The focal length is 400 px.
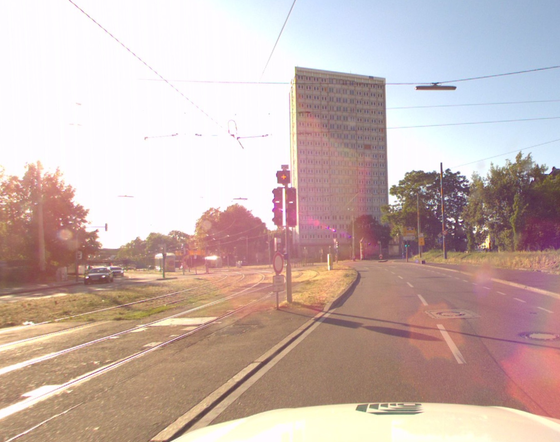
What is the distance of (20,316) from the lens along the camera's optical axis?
13441 millimetres

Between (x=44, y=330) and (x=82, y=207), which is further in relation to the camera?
(x=82, y=207)

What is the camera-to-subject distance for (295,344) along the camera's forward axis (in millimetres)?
6926

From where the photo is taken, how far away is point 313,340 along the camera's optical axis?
23.4ft

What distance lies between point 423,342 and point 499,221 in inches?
1658

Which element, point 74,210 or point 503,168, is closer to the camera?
point 503,168

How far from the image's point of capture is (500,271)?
873 inches

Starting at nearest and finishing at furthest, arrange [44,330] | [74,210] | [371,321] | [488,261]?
[371,321], [44,330], [488,261], [74,210]

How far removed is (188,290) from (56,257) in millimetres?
51176

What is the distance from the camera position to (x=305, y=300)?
12.5m

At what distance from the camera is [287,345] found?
22.2ft

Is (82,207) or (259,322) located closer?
(259,322)

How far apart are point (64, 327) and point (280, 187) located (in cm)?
617

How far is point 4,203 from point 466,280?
66331 mm

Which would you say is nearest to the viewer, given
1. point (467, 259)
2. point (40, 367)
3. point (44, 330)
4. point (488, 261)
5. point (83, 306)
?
point (40, 367)

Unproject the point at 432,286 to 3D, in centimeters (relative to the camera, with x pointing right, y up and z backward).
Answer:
(668, -279, -1641)

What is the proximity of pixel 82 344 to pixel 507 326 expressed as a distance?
7.92 meters

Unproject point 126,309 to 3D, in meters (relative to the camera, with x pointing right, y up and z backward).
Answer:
(-4.55, -2.83, -14.21)

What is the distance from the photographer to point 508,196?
1544 inches

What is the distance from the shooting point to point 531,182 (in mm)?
42086

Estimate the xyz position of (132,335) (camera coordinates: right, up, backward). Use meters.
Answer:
(-2.75, -2.27, -8.84)

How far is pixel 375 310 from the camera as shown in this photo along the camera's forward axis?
10282 millimetres

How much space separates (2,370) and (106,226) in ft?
144
